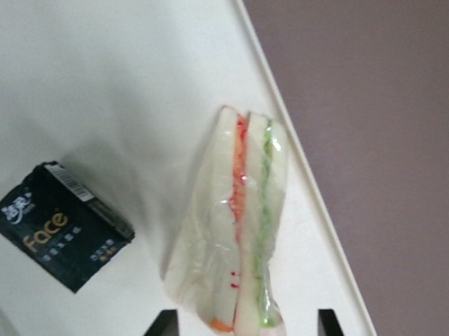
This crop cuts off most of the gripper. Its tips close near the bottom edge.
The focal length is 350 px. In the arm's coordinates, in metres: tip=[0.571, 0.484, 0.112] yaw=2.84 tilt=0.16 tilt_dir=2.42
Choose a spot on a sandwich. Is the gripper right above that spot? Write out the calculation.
Sandwich: at (242, 246)
Spot straight below the gripper: (244, 283)
Error right in the picture ≈ 0.000 m
Error up in the picture ≈ 0.016 m
Picture right, in the arm's axes = (cos(yaw), sin(yaw)) = (cos(2.84), sin(2.84)) = (-0.955, 0.297)
Picture up, in the arm's axes = (-sin(yaw), cos(yaw)) = (-0.297, -0.955)
Move = error right × picture right + error up × picture up = 0.000 × (-0.955, 0.297) + 0.016 × (-0.297, -0.955) = (-0.005, -0.015) m
New position = tip + move = (0.571, 0.484) + (-0.005, -0.015) = (0.566, 0.469) m
Length of the move = √((-0.005)² + (-0.015)²) = 0.016 m
Lined up (within 0.02 m)? 0.016 < 0.02, so yes
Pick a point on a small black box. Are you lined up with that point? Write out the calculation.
Small black box: at (59, 223)
Spot straight below the gripper: (244, 283)
Error right in the picture ≈ -0.114 m
Error up in the picture ≈ 0.029 m
Picture right, in the arm's axes = (cos(yaw), sin(yaw)) = (cos(2.84), sin(2.84)) = (-0.955, 0.297)
Picture up, in the arm's axes = (-sin(yaw), cos(yaw)) = (-0.297, -0.955)
Move = error right × picture right + error up × picture up = -0.114 × (-0.955, 0.297) + 0.029 × (-0.297, -0.955) = (0.100, -0.062) m
New position = tip + move = (0.571, 0.484) + (0.100, -0.062) = (0.671, 0.422) m
Length of the move = √(0.100² + (-0.062)²) = 0.118 m
Lined up (within 0.02 m)? 0.118 ≥ 0.02, so no
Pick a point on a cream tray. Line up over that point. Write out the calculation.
Cream tray: at (116, 85)
Spot straight below the gripper: (244, 283)
Error right in the picture ≈ -0.079 m
Error up in the picture ≈ 0.116 m
Picture right, in the arm's axes = (cos(yaw), sin(yaw)) = (cos(2.84), sin(2.84)) = (-0.955, 0.297)
Picture up, in the arm's axes = (-sin(yaw), cos(yaw)) = (-0.297, -0.955)
Move = error right × picture right + error up × picture up = -0.079 × (-0.955, 0.297) + 0.116 × (-0.297, -0.955) = (0.041, -0.134) m
New position = tip + move = (0.571, 0.484) + (0.041, -0.134) = (0.612, 0.350) m
Length of the move = √(0.041² + (-0.134)²) = 0.140 m
Lined up already (within 0.02 m)? 0.140 ≥ 0.02, so no
